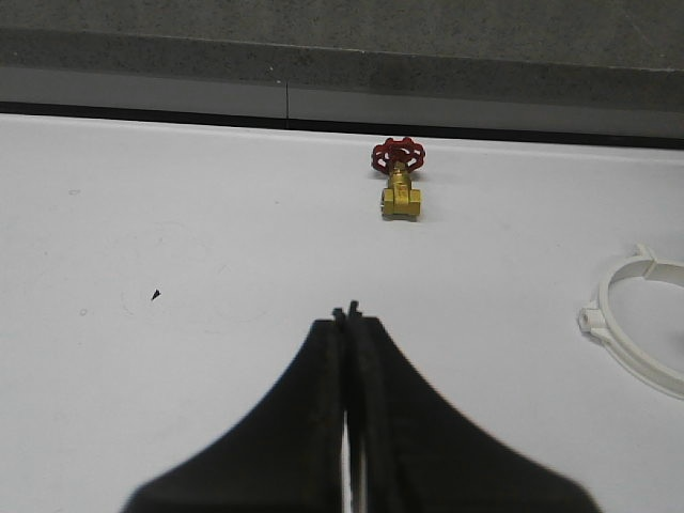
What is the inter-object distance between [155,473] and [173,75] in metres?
0.37

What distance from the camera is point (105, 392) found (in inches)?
13.72

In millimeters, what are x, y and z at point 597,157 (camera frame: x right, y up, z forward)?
(273, 80, 566)

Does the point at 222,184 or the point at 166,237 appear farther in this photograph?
the point at 222,184

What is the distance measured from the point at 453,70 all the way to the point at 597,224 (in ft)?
0.66

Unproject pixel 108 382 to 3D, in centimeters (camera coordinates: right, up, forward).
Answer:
(-15.7, -10.0, 35.3)

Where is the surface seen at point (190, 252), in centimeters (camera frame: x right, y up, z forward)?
(-12.7, -1.7, 43.8)

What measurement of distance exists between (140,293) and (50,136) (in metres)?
0.24

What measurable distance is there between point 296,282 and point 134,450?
164 mm

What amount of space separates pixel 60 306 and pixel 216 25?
302 mm

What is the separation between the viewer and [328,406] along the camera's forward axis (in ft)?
0.27

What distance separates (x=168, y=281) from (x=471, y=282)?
9.66 inches

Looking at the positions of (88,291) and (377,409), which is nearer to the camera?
(377,409)

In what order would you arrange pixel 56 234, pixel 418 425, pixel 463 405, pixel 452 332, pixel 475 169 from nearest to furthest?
pixel 418 425, pixel 463 405, pixel 452 332, pixel 56 234, pixel 475 169

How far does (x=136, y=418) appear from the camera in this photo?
338mm

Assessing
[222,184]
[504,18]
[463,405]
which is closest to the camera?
[463,405]

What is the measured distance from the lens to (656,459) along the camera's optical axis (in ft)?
1.11

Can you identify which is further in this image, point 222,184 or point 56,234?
point 222,184

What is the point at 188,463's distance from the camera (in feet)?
0.21

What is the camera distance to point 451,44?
0.53 metres

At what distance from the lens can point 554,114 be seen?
1.817 feet

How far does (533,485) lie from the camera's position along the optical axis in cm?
6.0

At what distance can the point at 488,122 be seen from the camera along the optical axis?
0.56 metres
